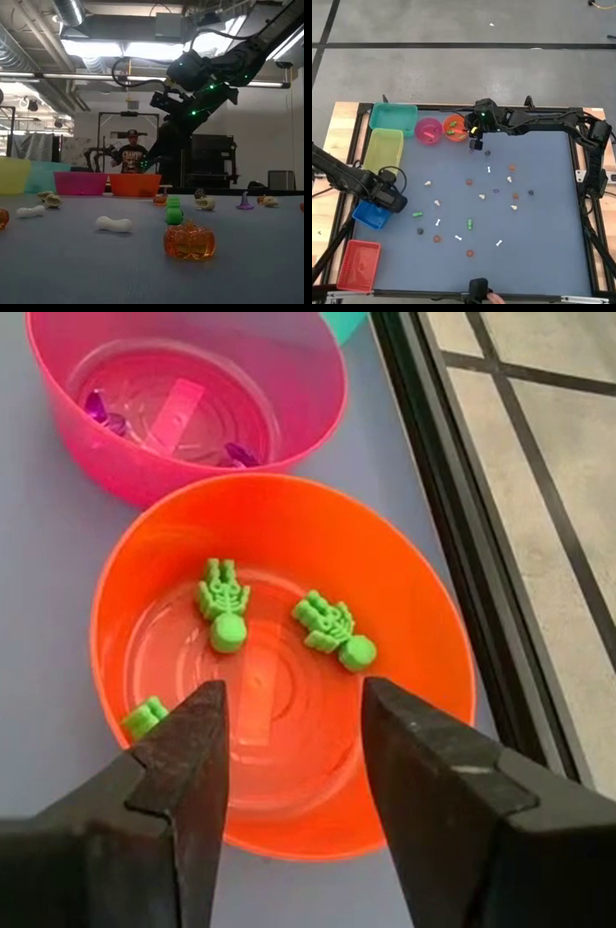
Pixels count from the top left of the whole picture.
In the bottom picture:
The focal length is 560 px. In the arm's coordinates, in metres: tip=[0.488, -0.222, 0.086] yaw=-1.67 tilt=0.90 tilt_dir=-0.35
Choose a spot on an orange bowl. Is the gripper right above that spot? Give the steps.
Orange bowl: at (413, 654)
Spot straight below the gripper: (193, 793)
Error right in the picture ~ 0.070 m
Error up in the picture ~ 0.046 m
Picture right, in the arm's axes = (cos(yaw), sin(yaw)) = (cos(-1.67), sin(-1.67)) = (-0.099, -0.995)
Picture up, in the arm's axes = (-sin(yaw), cos(yaw)) = (0.995, -0.099)
Move = error right * picture right + error up * picture up = 0.070 * (-0.099, -0.995) + 0.046 * (0.995, -0.099) = (0.039, -0.074) m
Goal = tip + move = (0.488, -0.222) + (0.039, -0.074) = (0.527, -0.296) m
Length of the move = sqrt(0.039**2 + (-0.074)**2) = 0.084 m
Lined up (within 0.02 m)? 0.084 >= 0.02, so no
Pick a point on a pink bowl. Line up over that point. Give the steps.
Pink bowl: at (291, 415)
Spot straight below the gripper: (193, 793)
Error right in the picture ~ 0.032 m
Error up in the picture ~ 0.156 m
Picture right, in the arm's axes = (cos(yaw), sin(yaw)) = (cos(-1.67), sin(-1.67)) = (-0.099, -0.995)
Picture up, in the arm's axes = (-sin(yaw), cos(yaw)) = (0.995, -0.099)
Move = error right * picture right + error up * picture up = 0.032 * (-0.099, -0.995) + 0.156 * (0.995, -0.099) = (0.152, -0.047) m
Goal = tip + move = (0.488, -0.222) + (0.152, -0.047) = (0.640, -0.269) m
Length of the move = sqrt(0.152**2 + (-0.047)**2) = 0.159 m
Already lined up (within 0.02 m)? 0.159 >= 0.02, so no
